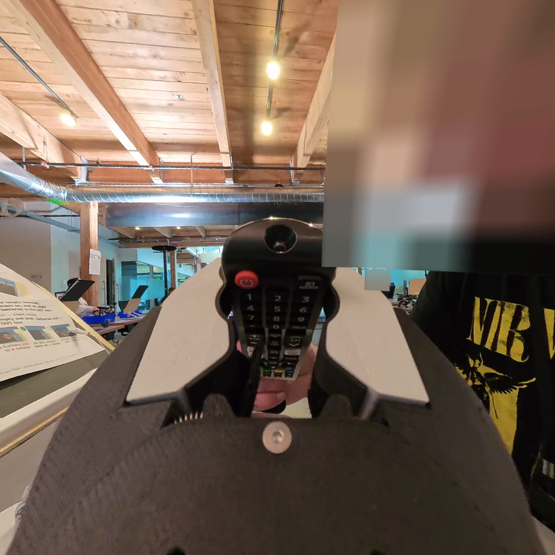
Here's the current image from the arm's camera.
What's nearer the camera in this picture, the point at (368, 355) or the point at (25, 55)?
A) the point at (368, 355)
B) the point at (25, 55)
A
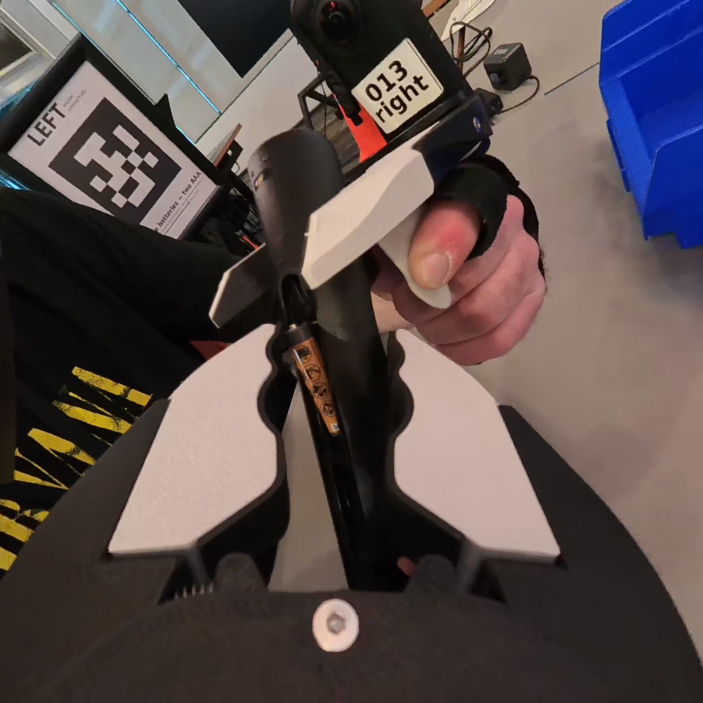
What's nearer the camera in this picture, the point at (614, 432) or the point at (126, 195)?
A) the point at (126, 195)
B) the point at (614, 432)
B
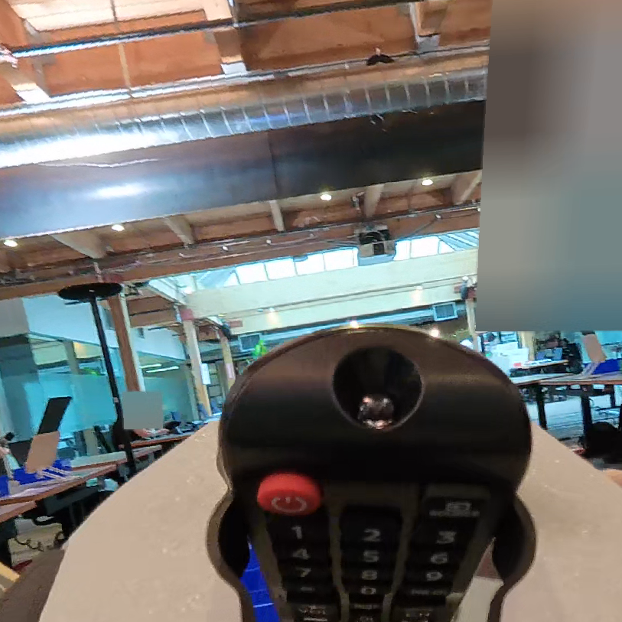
What's nearer the camera in this picture, the point at (351, 602) or the point at (568, 521)?
A) the point at (568, 521)
B) the point at (351, 602)
A
